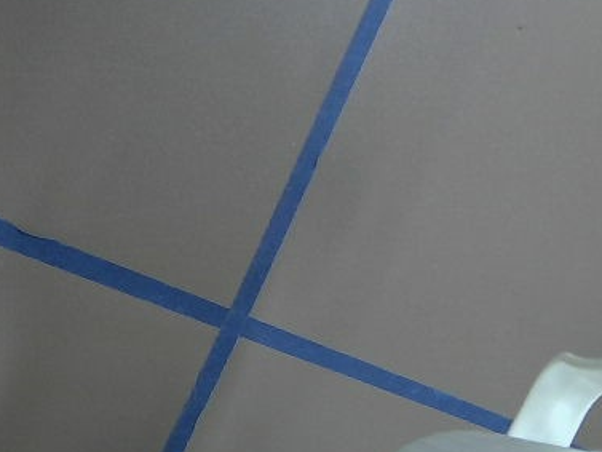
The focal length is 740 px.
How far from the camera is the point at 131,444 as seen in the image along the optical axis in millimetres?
323

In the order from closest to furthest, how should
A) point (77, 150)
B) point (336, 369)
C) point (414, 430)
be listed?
1. point (77, 150)
2. point (336, 369)
3. point (414, 430)

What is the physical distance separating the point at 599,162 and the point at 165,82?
23.8 centimetres

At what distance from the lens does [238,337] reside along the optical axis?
33.4 cm

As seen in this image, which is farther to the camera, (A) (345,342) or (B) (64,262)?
(A) (345,342)

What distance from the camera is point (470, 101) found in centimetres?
36.0

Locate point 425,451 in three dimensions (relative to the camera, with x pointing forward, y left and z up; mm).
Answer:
(192, -33, -59)

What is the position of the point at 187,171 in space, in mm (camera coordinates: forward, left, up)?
(311, 47, 22)

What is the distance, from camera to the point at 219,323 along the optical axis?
1.079ft

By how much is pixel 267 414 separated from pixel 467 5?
213 millimetres

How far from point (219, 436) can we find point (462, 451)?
18.2cm

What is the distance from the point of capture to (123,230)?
0.306 metres

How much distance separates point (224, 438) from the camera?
340mm

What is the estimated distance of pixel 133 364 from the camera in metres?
0.317

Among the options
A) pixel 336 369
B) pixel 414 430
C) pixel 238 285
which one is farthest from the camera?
pixel 414 430

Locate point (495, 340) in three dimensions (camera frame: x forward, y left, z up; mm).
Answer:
(394, -104, -62)

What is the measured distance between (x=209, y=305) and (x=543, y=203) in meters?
0.186

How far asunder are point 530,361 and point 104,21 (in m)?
0.280

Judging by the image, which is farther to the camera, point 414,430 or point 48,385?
point 414,430

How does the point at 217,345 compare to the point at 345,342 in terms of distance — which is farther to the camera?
the point at 345,342

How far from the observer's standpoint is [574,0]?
37.2cm

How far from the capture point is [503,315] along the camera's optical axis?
393 millimetres

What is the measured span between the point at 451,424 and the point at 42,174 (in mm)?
242
